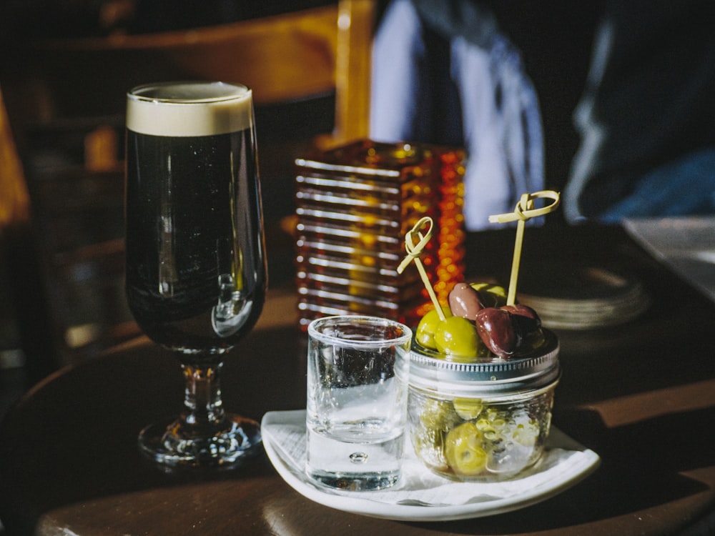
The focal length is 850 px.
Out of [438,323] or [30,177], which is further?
[30,177]

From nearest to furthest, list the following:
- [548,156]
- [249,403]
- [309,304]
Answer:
[249,403] → [309,304] → [548,156]

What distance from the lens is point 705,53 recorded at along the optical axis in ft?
6.43

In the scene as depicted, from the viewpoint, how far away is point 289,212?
9.21ft

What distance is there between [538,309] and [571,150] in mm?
1283

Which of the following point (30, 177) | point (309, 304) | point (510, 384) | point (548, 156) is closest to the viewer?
point (510, 384)

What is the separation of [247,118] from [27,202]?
519 mm

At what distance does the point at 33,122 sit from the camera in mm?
948

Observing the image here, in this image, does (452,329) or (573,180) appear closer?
(452,329)

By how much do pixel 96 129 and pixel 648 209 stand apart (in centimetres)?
161

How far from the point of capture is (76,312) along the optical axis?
2.19 metres

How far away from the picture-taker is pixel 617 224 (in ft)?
3.63

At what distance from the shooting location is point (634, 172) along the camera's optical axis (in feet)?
6.49

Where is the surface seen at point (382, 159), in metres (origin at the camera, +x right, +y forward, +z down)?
(0.02, 0.73, -0.09)

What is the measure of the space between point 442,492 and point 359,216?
0.29 m

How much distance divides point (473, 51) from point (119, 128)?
155 cm

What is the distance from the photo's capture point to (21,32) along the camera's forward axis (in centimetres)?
302

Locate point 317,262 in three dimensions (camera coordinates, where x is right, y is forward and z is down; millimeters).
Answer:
(-35, 742, -5)

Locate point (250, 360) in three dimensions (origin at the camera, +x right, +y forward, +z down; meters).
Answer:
(-0.09, 0.71, 0.08)

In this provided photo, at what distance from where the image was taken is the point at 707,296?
86 centimetres

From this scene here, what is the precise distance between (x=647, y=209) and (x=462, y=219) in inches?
46.2

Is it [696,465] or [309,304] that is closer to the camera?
[696,465]

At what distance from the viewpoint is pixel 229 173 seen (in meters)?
0.53
